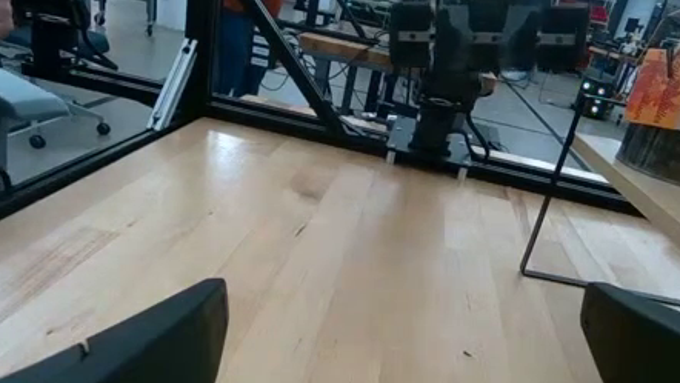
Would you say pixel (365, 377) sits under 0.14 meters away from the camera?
no
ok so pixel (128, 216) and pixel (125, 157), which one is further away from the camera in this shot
pixel (125, 157)
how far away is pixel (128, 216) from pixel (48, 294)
~0.128 meters
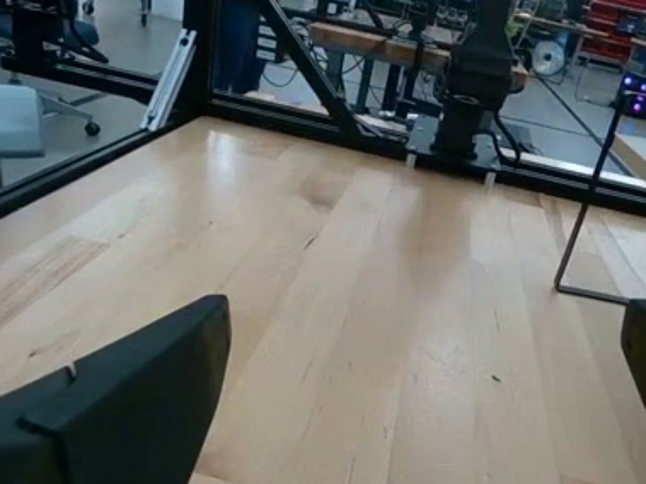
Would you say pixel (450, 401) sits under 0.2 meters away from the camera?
no
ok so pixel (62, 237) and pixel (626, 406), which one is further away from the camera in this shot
pixel (62, 237)
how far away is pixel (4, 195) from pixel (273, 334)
~0.276 meters
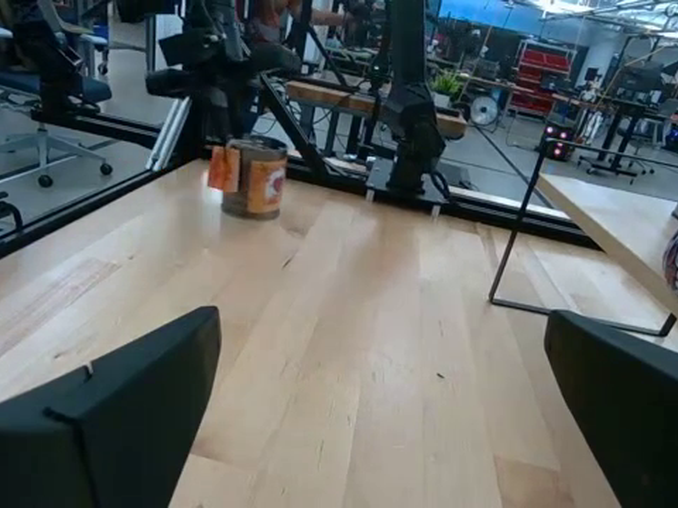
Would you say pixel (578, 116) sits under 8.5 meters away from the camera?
yes
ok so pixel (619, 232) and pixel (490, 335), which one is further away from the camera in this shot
pixel (490, 335)
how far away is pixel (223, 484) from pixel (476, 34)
~3.718 meters
